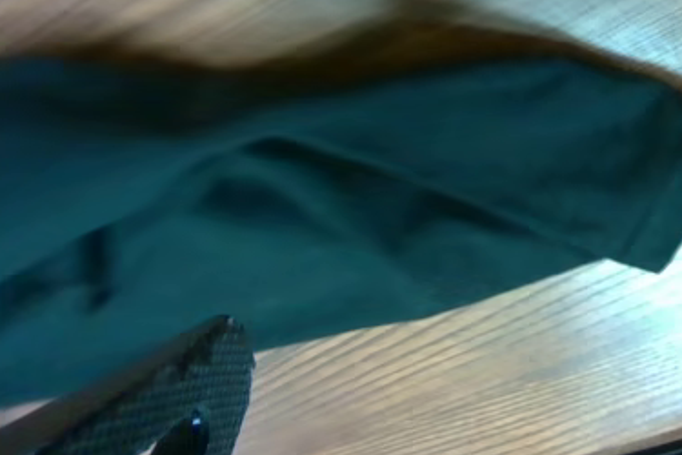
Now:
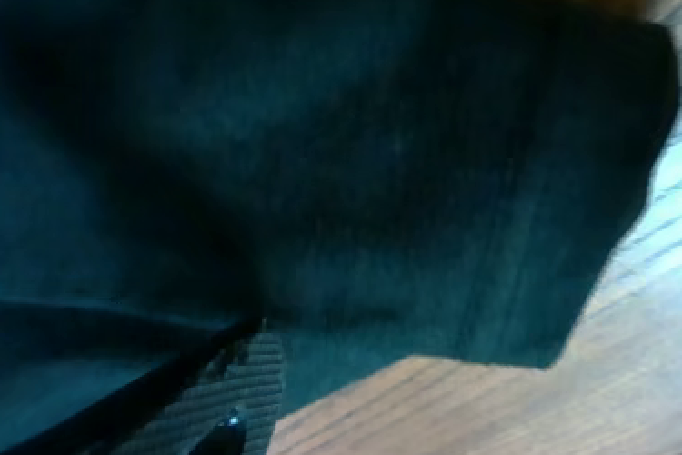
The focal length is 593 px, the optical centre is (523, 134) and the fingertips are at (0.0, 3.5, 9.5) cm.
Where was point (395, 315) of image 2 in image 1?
[600, 227]
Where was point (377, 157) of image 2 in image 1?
[618, 147]
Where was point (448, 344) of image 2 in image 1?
[619, 248]
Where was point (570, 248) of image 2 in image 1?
out of view
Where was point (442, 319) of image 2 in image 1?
[621, 233]
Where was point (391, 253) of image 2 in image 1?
[611, 191]
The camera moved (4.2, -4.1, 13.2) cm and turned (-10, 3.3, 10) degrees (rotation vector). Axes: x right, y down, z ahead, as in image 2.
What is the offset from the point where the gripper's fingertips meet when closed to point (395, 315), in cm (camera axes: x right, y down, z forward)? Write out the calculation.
Same point in image 1: (600, 227)
Lens distortion: small
With the camera's turn undone = (600, 227) rotated by (10, -3.3, -10) degrees = (571, 111)
Shift in y = 111 - 315 = -204 px
Pixels from centre = 111 - 134 = -23 px
Depth = (focal length * move down - pixels from centre * move ahead) / shift = (593 * (-4.1) - (-23) * 13.2) / (-204) = (-2431.3 - (-303.6)) / (-204) = -2127.7 / (-204) = 10.4 cm
Right of the camera = (x - centre x) * depth / focal length = (395 - 523) * 10.4 / 593 = -2.2 cm
Down from the camera = (y - centre y) * depth / focal length = (315 - 134) * 10.4 / 593 = 3.2 cm
From the fingertips = (right, down, depth) - fingertips = (-2.2, 3.2, 10.4) - (0.0, 3.5, 9.5) = (-2.2, -0.3, 0.9) cm
Would the fingertips close on that exact spot? maybe
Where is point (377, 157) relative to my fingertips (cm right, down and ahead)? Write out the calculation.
Same point in image 1: (618, 147)
Lens distortion: small
With the camera's turn undone = (618, 147) rotated by (10, -3.3, -10) degrees = (576, 30)
Shift in x = 576 - 377 = 199 px
Pixels from centre = 576 - 523 = 53 px
Depth = (focal length * move right - pixels from centre * move ahead) / shift = (593 * 4.2 - 53 * 13.2) / 199 = (2490.6 - 699.6) / 199 = 1791 / 199 = 9.0 cm
Right of the camera = (x - centre x) * depth / focal length = (377 - 523) * 9.0 / 593 = -2.2 cm
Down from the camera = (y - centre y) * depth / focal length = (157 - 134) * 9.0 / 593 = 0.3 cm
From the fingertips = (right, down, depth) - fingertips = (-2.2, 0.3, 9.0) - (0.0, 3.5, 9.5) = (-2.2, -3.2, -0.5) cm
Would the fingertips close on that exact spot? no
